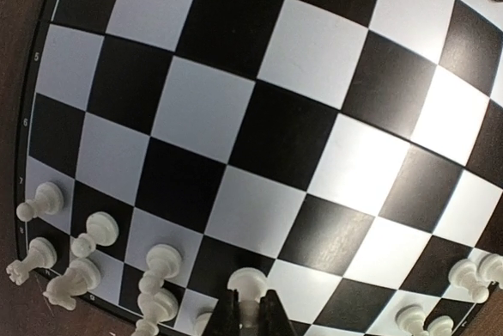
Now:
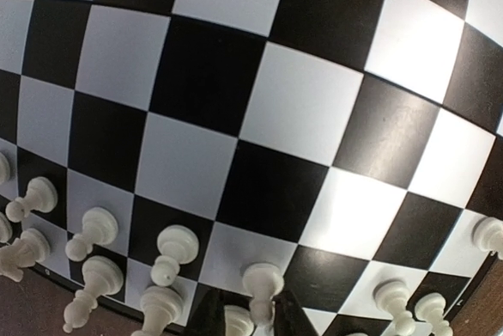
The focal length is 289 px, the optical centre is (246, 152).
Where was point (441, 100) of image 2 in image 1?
[464, 163]
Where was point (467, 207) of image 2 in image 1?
[476, 246]
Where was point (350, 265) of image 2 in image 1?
[378, 293]
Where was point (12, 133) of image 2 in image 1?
[71, 167]
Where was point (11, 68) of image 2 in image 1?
[74, 102]
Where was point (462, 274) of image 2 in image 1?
[468, 300]
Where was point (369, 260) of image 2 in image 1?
[396, 289]
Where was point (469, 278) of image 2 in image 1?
[473, 304]
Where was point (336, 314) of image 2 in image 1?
[364, 334]
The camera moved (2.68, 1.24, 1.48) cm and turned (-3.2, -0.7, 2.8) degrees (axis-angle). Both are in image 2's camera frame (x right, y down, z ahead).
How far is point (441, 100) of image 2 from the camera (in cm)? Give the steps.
In image 1: (464, 163)
Lens distortion: too large to triangulate
Estimated depth ~ 8.3 cm
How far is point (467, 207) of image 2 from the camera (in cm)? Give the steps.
In image 1: (476, 246)
Lens distortion: too large to triangulate
Estimated depth ~ 9.3 cm
